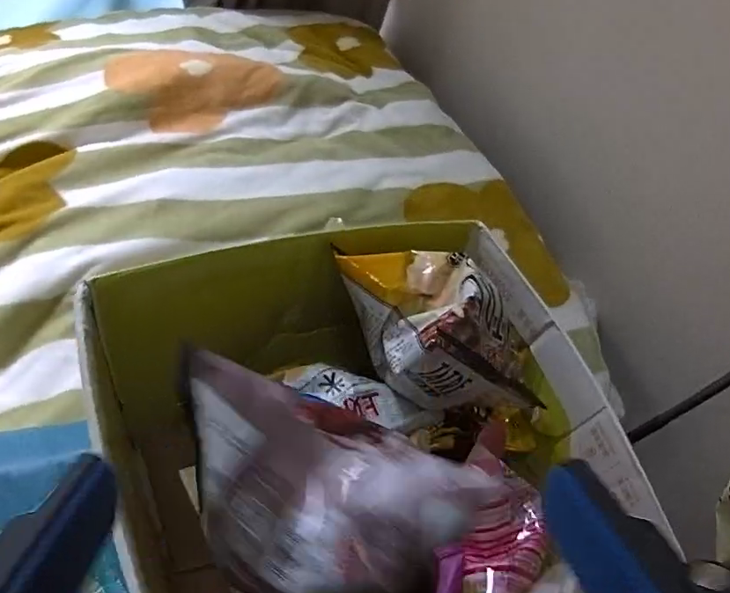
I'd like the distance from the camera to pixel (311, 47). No need to be exact. Spell it out.
Answer: One hundred two centimetres.
From the camera's viewpoint, is pixel (136, 296) closer in than pixel (696, 460)?
Answer: Yes.
depth check: pixel (258, 350) beyond pixel (54, 91)?
Answer: No.
How much distance lies between pixel (258, 350) and pixel (54, 91), point to point? No need to be exact. Spell it out.
Answer: Sixty-seven centimetres.
Is the camera closer to pixel (561, 118) than to pixel (600, 14)?
Answer: No.
what's the real distance pixel (311, 47) to pixel (696, 460)
No need to be exact. Spell it out.
Answer: One hundred four centimetres.
need distance pixel (136, 296) to pixel (600, 14)
No need to be exact. Spell it out.
Answer: Eighty-six centimetres.
